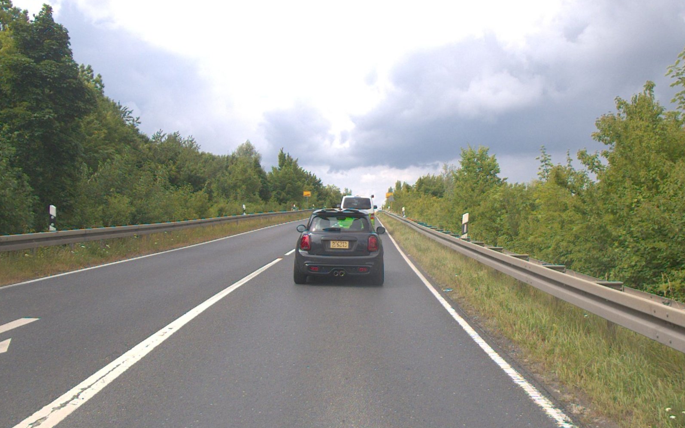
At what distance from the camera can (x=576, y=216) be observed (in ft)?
42.2

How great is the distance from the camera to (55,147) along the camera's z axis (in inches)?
798

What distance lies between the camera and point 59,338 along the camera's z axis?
7.75 metres

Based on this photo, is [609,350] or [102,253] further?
[102,253]

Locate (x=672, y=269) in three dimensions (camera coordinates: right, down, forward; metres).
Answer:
(4.71, 0.76, 9.88)

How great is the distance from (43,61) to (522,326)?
58.5 ft

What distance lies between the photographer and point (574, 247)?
1406 cm

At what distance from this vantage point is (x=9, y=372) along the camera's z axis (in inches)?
244

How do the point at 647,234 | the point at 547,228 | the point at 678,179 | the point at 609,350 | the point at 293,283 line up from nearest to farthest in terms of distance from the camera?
the point at 609,350, the point at 678,179, the point at 647,234, the point at 293,283, the point at 547,228

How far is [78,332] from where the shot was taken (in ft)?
26.7

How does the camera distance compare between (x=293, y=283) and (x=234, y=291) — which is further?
(x=293, y=283)

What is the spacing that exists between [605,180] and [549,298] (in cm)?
254

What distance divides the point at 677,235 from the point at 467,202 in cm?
2225

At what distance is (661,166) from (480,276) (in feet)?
11.8

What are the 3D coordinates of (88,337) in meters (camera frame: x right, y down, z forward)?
(-2.85, 1.32, 7.80)

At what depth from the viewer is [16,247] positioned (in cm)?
1401

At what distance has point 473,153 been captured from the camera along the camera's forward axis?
33.9 m

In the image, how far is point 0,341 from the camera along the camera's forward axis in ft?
24.6

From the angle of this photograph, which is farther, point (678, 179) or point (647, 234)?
point (647, 234)

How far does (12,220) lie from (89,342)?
11187 millimetres

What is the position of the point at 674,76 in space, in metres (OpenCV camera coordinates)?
(5.84, -2.30, 12.13)

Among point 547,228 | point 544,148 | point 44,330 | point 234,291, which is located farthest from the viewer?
point 544,148

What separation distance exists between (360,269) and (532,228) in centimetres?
723
